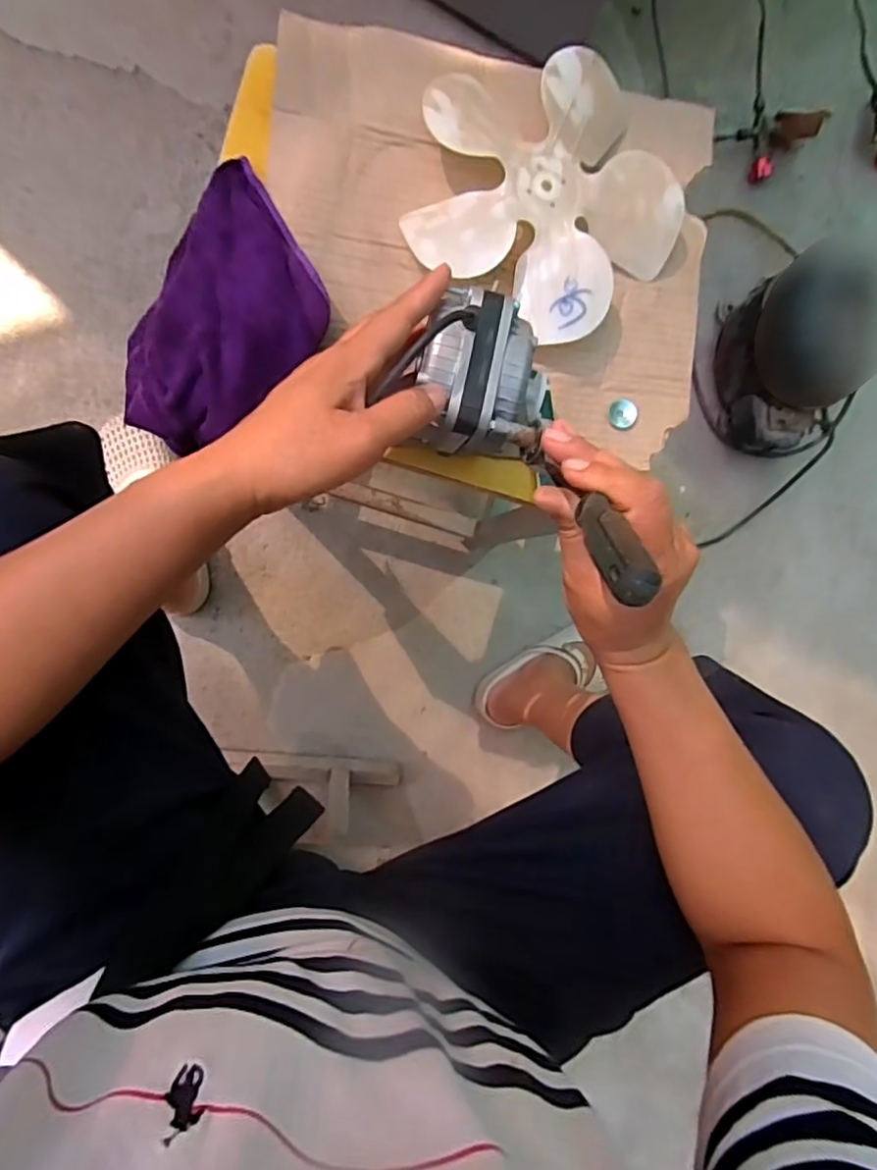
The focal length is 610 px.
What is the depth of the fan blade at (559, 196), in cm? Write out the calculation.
Edge pixels: (555, 52), (555, 346)
True span ≈ 19.4 cm
Span in pixels = 346 - 52 = 294 px
Distance from the camera = focal length · true span / span in pixels = 610 · 19.4 / 294 = 40.3 cm
